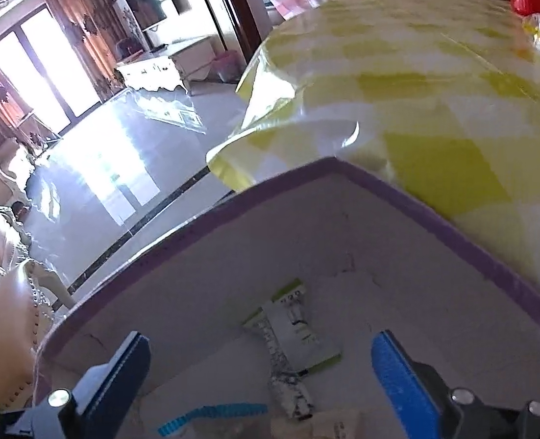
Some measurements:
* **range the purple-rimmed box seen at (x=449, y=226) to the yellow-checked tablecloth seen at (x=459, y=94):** 5 inches
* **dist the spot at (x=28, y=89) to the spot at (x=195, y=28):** 114 inches
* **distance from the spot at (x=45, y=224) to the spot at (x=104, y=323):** 100 inches
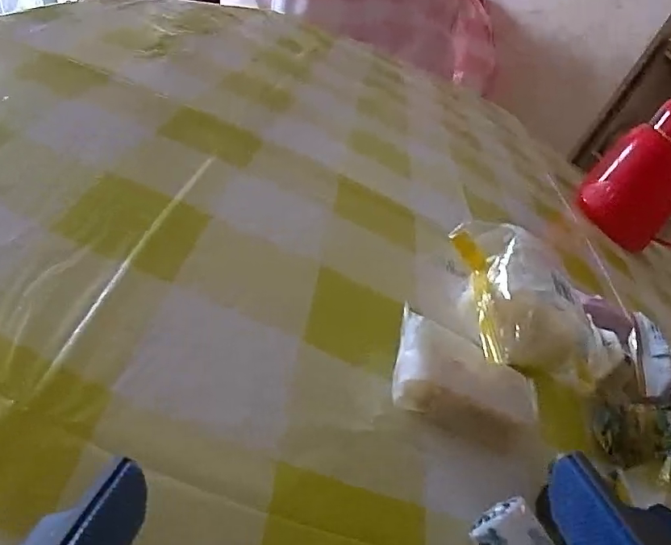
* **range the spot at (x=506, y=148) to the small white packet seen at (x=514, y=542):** 25 inches
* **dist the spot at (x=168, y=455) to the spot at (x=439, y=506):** 4 inches
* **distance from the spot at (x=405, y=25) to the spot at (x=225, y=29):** 29 inches
